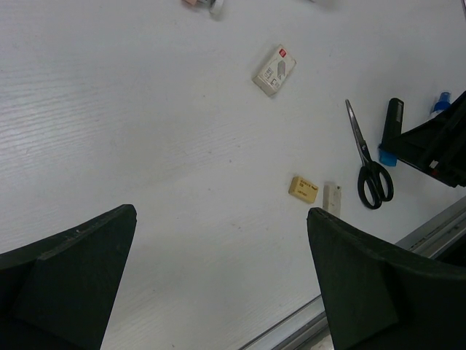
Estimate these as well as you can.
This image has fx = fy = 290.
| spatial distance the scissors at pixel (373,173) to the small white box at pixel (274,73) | 20.1 cm |
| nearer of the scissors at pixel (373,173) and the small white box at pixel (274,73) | The small white box |
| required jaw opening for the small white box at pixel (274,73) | 2.8 cm |
